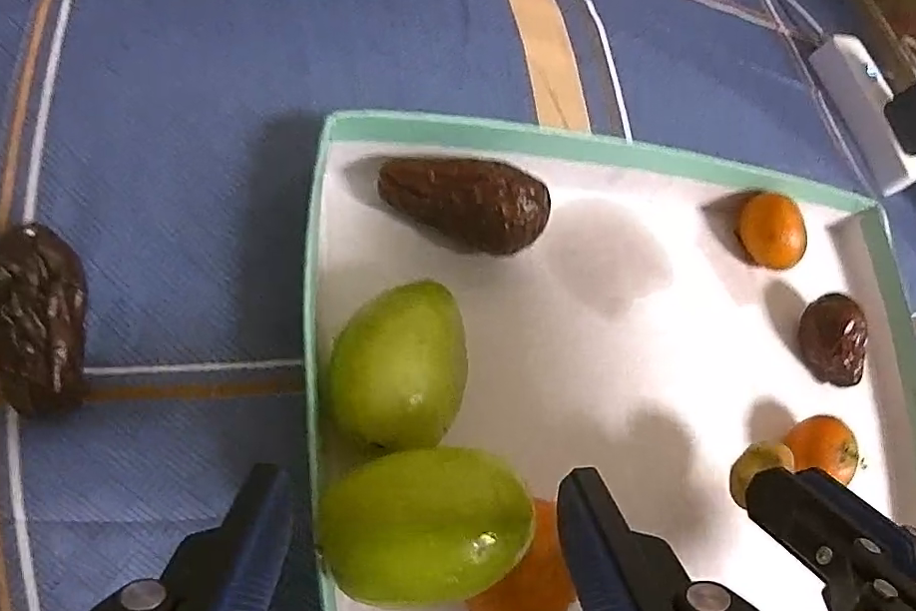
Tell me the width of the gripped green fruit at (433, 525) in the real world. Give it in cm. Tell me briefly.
About 5.0 cm, judging by the image.
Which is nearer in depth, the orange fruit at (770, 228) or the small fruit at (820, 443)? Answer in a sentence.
The small fruit sits closer.
